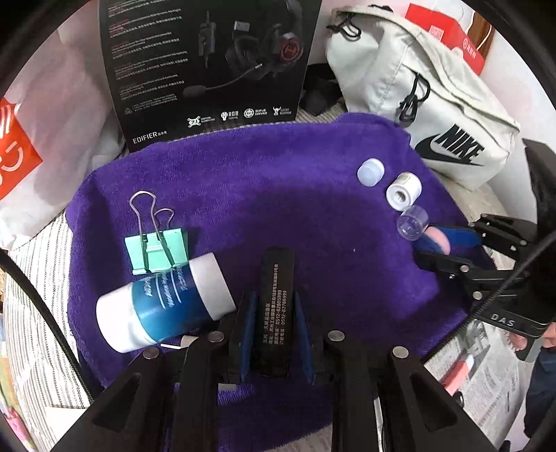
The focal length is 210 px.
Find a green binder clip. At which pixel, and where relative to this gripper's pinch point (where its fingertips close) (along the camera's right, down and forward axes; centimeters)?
(156, 251), offset (-7.5, -2.8, -1.0)

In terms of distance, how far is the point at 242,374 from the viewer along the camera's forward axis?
66mm

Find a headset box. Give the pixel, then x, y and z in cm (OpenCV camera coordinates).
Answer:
(211, 66), at (-6.0, -16.7, 14.6)

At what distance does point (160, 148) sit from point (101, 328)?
0.136 meters

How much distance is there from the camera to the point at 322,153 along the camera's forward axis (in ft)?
0.634

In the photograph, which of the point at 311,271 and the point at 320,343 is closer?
the point at 320,343

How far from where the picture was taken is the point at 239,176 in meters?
0.174

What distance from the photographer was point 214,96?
177mm

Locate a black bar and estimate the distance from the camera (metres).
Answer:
(274, 299), 0.116 metres

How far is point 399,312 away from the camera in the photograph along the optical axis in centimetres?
13.3

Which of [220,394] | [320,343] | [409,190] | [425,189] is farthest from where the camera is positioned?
[425,189]

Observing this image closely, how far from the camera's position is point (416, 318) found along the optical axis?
13.2 centimetres

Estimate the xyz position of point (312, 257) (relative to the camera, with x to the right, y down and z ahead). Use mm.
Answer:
(26, 11, 147)

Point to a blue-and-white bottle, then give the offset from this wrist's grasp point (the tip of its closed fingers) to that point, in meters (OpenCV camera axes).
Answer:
(163, 306), offset (-0.052, -0.004, -0.043)

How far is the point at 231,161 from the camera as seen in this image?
0.554 ft

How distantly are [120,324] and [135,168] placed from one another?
0.121 m

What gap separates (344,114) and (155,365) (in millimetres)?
280

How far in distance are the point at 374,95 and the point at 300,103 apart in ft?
0.391

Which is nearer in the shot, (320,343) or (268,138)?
(320,343)

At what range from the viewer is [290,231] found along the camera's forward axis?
0.156 meters

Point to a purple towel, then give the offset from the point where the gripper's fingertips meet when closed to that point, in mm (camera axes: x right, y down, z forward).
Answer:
(278, 194), offset (3, -73, 40)

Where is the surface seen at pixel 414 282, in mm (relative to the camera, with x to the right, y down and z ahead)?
(115, 33, 147)
